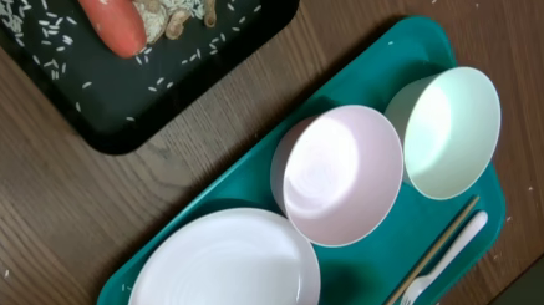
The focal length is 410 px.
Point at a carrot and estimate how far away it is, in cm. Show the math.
Location: (113, 16)
Opposite edges: (91, 24), (131, 1)
Size in pixels = sqrt((131 - 91)**2 + (24 - 1)**2) = 46 px
Real size ~ 3.0 cm
Depth = focal length * real size / size in pixels = 410 * 3.0 / 46 = 26.7 cm
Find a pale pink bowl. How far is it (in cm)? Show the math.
Location: (337, 159)
Opposite edges: (288, 216), (393, 128)
Size in pixels = sqrt((393 - 288)**2 + (216 - 128)**2) = 137 px
Real size ~ 11.6 cm
Depth = focal length * real size / size in pixels = 410 * 11.6 / 137 = 34.7 cm
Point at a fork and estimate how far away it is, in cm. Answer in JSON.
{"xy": [423, 280], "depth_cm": 46.7}
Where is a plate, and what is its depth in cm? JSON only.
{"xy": [227, 285], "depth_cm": 37.6}
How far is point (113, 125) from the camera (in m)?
0.301
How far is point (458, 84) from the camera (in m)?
0.367
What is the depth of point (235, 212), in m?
0.342
